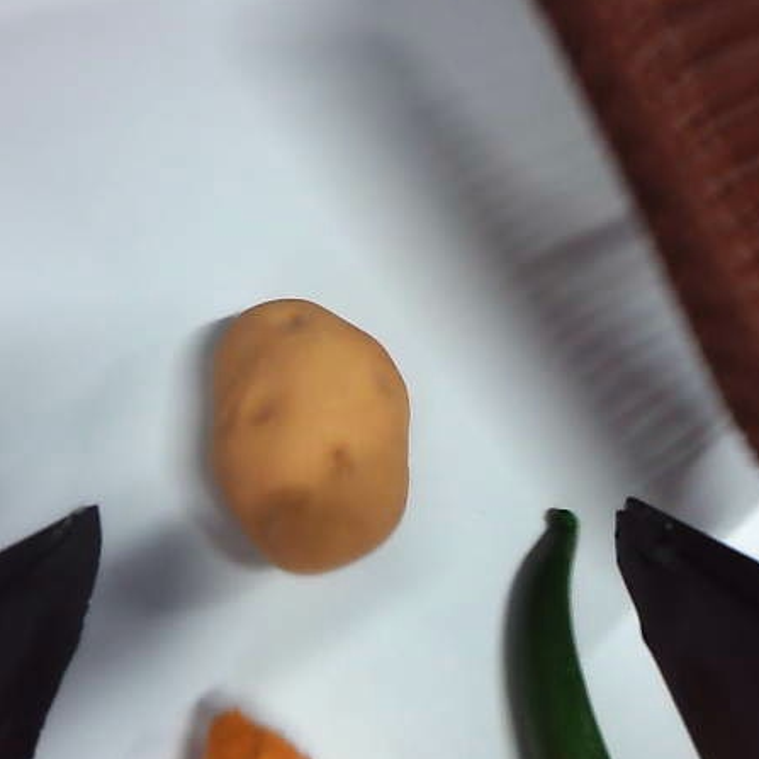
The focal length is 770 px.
Question: Looking at the picture, what's the actual width of the potato located at (309, 438)?
[a] 26.9cm [b] 6.3cm [c] 13.0cm
Answer: [b]

Question: What's the depth to the potato located at (309, 438)?
[a] 22.7cm [b] 14.4cm
Answer: [a]

